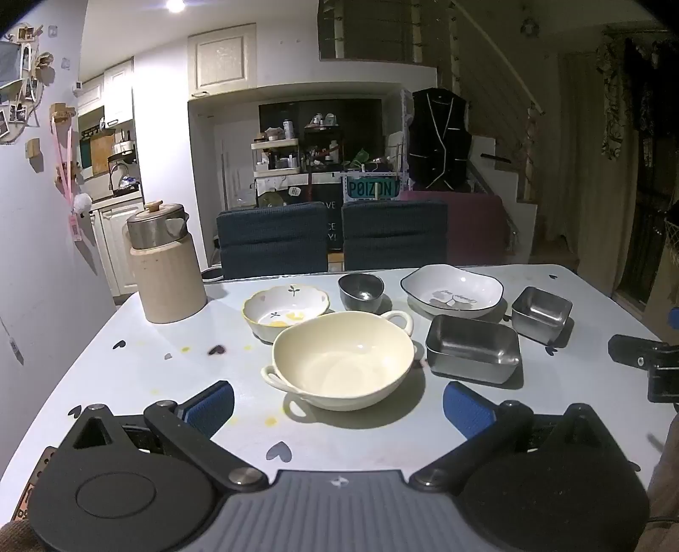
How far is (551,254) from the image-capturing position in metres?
2.474

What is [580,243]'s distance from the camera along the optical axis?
2.343 m

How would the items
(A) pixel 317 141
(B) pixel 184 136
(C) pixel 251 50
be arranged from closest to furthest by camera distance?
(C) pixel 251 50
(B) pixel 184 136
(A) pixel 317 141

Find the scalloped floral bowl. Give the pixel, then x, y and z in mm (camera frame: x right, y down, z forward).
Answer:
(285, 310), at (-96, -1, 582)

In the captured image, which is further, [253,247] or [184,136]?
[184,136]

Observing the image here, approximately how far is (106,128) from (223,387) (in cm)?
265.3

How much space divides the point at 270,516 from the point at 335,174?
2184 mm

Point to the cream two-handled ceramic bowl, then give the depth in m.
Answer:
(344, 361), 0.455 m

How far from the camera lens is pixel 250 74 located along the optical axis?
4.982ft

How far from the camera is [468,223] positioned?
1951mm

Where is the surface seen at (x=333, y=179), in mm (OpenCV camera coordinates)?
(-30, -890, 2023)

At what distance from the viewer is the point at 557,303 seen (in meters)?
0.509

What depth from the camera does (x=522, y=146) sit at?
74.21 inches

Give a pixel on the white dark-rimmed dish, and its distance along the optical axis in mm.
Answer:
[452,291], 632 mm

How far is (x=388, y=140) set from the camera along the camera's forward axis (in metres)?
2.150

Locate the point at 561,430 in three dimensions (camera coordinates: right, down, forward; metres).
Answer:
(0.063, 0.034, 0.068)

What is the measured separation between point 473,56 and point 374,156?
114.6 cm

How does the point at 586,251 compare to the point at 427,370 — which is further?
the point at 586,251

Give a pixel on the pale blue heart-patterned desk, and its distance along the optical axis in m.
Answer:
(127, 374), 0.424 m

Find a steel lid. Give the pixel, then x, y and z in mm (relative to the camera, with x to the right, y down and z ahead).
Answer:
(157,230), at (-329, -147, 498)

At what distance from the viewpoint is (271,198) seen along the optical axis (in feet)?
6.848

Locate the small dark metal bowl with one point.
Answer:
(362,291)

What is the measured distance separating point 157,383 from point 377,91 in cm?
227.6
